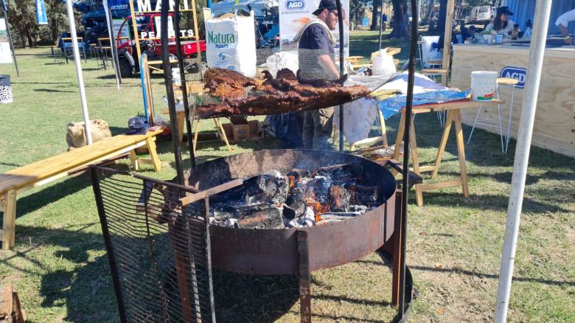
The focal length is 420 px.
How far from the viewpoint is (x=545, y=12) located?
1905 mm

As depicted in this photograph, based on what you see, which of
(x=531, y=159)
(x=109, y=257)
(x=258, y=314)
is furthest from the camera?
(x=531, y=159)

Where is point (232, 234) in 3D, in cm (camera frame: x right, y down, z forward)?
(-32, 42, 246)

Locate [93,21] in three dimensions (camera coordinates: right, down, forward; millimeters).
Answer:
(-10455, -7559, 22812)

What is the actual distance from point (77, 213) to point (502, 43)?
7622mm

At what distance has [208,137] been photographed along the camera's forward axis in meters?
7.81

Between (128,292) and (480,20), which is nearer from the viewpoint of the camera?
(128,292)

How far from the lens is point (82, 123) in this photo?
21.7 feet

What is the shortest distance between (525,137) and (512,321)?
1631mm

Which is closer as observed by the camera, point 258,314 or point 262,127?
point 258,314

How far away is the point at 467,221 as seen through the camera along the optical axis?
4438 mm

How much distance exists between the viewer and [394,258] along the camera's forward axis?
3084 mm

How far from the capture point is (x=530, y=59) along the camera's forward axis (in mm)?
2014

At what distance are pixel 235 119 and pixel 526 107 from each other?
6.08 metres

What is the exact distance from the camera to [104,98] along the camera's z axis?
11.9m

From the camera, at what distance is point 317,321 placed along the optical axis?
3.15m

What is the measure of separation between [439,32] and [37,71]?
780 inches

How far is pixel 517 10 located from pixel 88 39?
64.5 feet

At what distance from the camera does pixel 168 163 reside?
658 centimetres

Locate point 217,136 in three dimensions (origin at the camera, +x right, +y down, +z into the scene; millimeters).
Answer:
(-1302, -457, 7836)

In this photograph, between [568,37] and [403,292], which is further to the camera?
[568,37]

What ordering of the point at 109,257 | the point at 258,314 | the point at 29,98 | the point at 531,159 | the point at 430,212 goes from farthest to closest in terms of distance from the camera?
the point at 29,98, the point at 531,159, the point at 430,212, the point at 258,314, the point at 109,257

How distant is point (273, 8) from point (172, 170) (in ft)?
65.0
